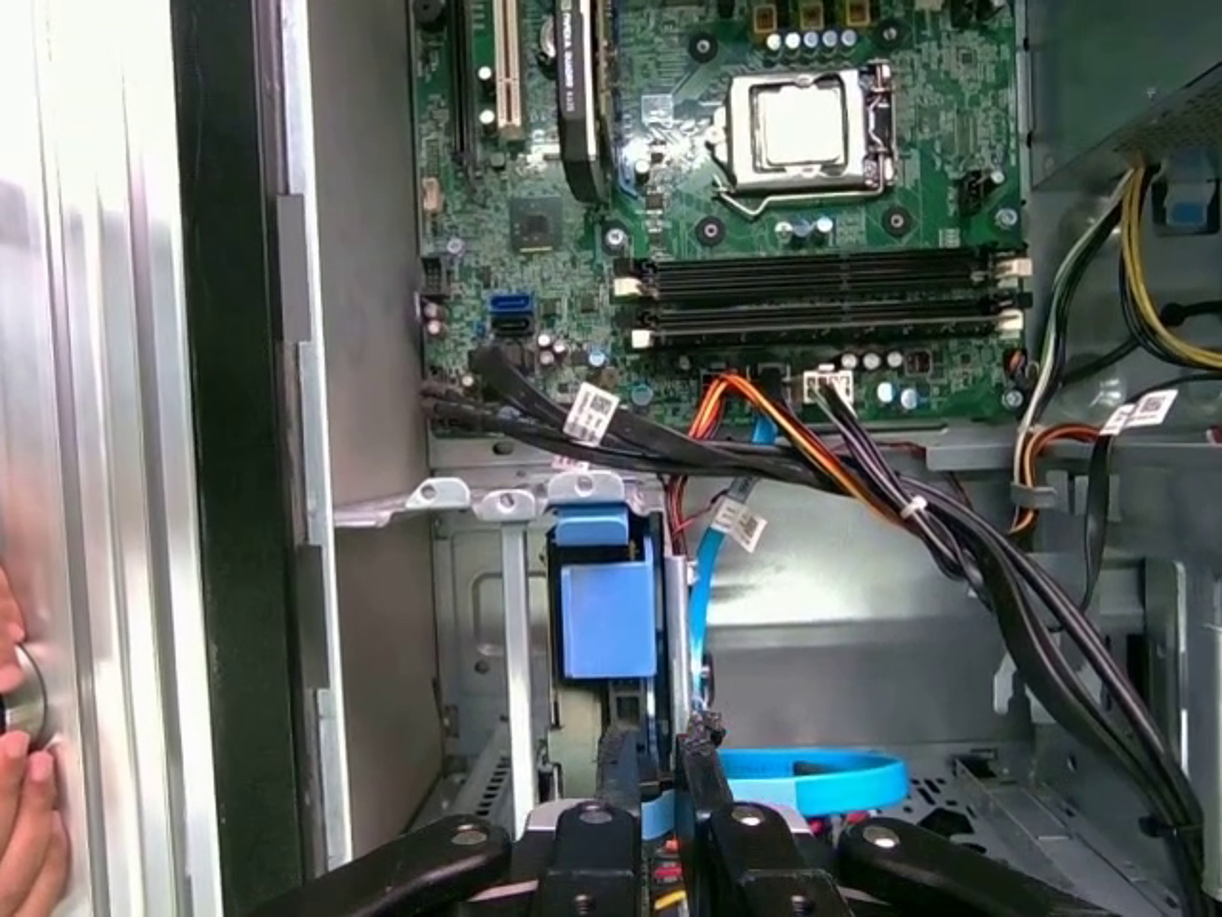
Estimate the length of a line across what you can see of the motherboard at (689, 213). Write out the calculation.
True size ≈ 24.3 cm
Endpoints: (421, 213), (1022, 213)
Apparent size = 1022 − 421 = 601 px
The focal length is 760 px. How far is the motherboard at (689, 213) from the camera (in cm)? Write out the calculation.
Depth = focal length × true size ÷ apparent size = 760 × 24.3 ÷ 601 = 30.7 cm
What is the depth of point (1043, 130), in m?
0.299
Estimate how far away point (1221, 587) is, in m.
0.205
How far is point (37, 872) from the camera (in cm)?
33.5
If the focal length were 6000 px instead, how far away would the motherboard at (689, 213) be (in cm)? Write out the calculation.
Depth = focal length × true size ÷ apparent size = 6000 × 24.3 ÷ 601 = 242.6 cm
